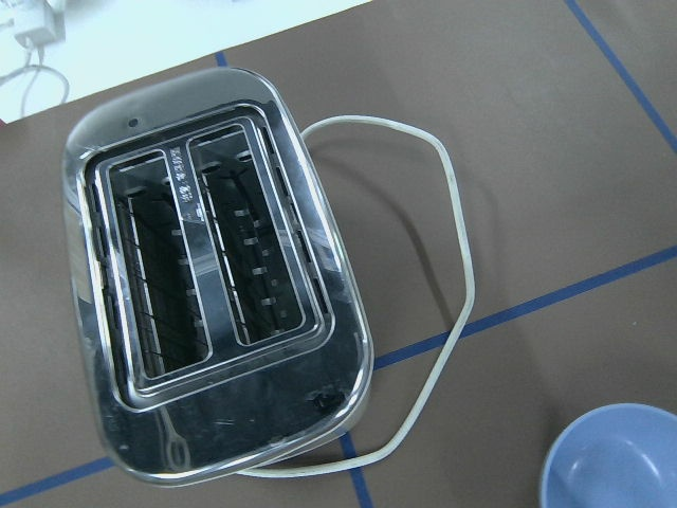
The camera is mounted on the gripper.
Determine the physical width of the chrome toaster.
a. 0.295 m
b. 0.158 m
b.
